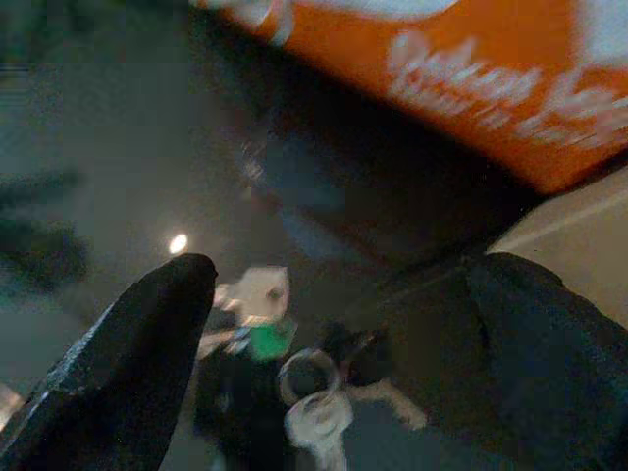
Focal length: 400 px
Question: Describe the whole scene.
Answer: This is a dim, blurry close-up view with two dark gripper fingers at the lower left and right. Between them is a bunch of keys with a ring and a green piece, lying on a dark, shiny surface that reflects a bright spot of light. An orange item with white lettering fills the upper right, next to a beige area at the right edge.

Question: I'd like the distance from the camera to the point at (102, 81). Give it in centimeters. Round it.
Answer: 22 cm

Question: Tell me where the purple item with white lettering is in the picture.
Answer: It's orange, not purple, and it's at the upper right.

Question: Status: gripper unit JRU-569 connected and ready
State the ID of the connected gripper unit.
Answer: JRU-569

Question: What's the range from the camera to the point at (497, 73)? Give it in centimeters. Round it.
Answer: 15 cm

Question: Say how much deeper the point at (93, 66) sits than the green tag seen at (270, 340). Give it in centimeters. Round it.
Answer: 4 cm

